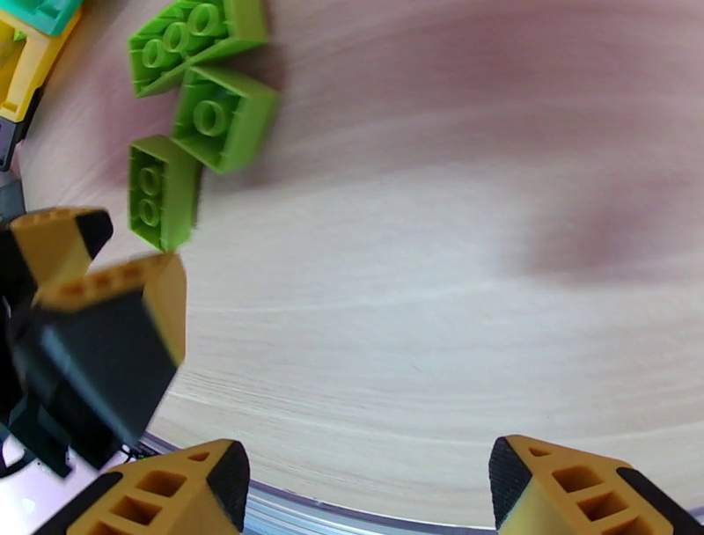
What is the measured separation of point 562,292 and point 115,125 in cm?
24.1

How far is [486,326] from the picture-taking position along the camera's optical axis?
5.31 inches

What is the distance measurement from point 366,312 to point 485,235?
0.060m

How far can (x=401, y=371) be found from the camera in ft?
0.530

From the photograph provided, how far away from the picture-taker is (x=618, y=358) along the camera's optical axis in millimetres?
117

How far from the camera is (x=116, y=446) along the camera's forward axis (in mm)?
98

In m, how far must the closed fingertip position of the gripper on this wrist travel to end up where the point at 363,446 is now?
0.120

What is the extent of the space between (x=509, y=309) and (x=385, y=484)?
0.504ft

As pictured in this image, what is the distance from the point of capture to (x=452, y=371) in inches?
5.94

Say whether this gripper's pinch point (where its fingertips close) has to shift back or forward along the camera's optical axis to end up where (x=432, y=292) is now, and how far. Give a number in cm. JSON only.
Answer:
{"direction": "forward", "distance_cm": 4.8}

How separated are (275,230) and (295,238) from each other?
0.010 metres

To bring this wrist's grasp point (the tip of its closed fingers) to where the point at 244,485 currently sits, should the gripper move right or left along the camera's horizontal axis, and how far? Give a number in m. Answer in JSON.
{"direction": "left", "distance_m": 0.035}

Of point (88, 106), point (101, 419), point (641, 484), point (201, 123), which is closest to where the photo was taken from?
point (641, 484)

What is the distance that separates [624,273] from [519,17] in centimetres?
9.1

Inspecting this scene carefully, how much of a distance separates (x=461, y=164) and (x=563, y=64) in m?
0.049

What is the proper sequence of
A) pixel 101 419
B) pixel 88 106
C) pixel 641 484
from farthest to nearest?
pixel 88 106
pixel 101 419
pixel 641 484

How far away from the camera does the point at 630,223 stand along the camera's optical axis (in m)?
0.096

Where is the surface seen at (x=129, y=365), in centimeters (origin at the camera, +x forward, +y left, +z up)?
(9.3, 7.2, -2.7)

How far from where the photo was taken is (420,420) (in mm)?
172

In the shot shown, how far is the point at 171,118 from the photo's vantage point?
14.7 centimetres

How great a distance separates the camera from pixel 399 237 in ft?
0.435

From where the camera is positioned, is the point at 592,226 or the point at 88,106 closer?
the point at 592,226

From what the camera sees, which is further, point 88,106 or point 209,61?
point 88,106

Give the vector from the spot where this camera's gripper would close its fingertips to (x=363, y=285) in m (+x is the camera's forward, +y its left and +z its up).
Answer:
(0.058, 0.002, 0.046)

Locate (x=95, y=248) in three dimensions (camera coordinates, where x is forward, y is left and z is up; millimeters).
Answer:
(159, 145, 15)

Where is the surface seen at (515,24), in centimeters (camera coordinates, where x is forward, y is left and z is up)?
(8.4, -4.6, 7.7)

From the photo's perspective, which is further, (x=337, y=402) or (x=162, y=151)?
(x=337, y=402)
